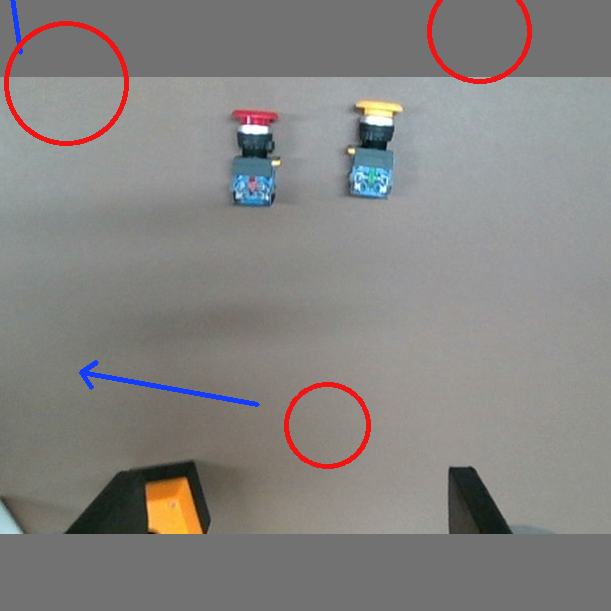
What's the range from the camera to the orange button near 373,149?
Around 41.8 centimetres.
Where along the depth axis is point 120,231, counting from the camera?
Around 47.1 centimetres.
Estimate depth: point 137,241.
Around 47.3 centimetres.
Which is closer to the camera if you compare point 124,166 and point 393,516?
Point 124,166.
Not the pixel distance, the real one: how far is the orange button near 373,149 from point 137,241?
Around 22.7 centimetres.
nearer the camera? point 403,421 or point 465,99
Point 465,99.
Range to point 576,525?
Around 53.8 centimetres.
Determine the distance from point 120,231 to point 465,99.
Around 32.5 centimetres.
